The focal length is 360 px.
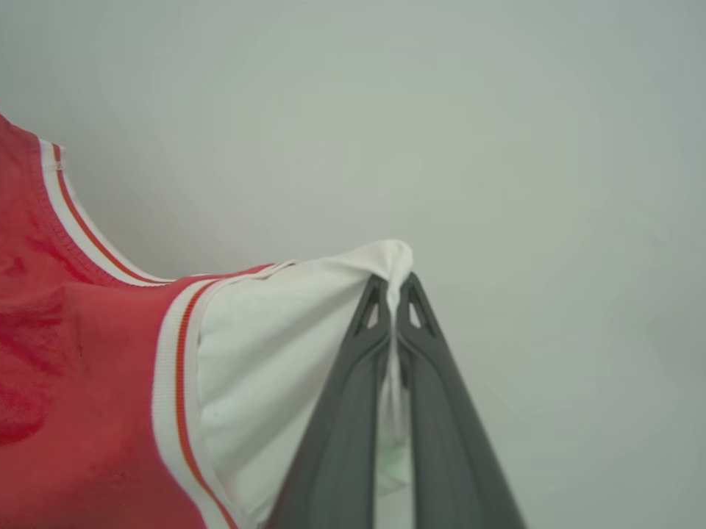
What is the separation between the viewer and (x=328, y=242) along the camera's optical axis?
0.362 m

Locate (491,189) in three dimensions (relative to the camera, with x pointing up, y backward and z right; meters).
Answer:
(0.063, -0.286, 0.115)

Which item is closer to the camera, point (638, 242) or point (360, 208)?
point (638, 242)

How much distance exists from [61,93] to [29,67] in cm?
3.6

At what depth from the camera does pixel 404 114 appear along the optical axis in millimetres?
290

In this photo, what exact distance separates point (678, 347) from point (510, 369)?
0.149 meters

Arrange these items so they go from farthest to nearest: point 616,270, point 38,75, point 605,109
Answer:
point 38,75 → point 616,270 → point 605,109

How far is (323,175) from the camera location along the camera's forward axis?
341 mm

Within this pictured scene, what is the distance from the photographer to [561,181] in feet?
0.867

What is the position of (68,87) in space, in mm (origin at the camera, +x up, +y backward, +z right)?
(163, -340, -261)

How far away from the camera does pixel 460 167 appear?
0.948 ft

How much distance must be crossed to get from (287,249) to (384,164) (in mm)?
130

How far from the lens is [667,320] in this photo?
275 millimetres

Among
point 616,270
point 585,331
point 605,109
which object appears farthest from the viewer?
point 585,331

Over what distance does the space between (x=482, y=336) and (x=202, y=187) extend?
31.6cm

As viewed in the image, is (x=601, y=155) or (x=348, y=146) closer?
(x=601, y=155)

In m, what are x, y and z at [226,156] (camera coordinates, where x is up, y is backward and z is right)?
(0.101, -0.347, -0.118)

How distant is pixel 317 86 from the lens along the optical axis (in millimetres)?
306

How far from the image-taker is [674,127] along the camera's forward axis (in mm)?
229

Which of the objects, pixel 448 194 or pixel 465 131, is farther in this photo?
pixel 448 194

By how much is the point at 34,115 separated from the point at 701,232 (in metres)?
0.594

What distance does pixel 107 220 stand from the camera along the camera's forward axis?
1.254ft

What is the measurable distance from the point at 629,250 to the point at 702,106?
113 millimetres
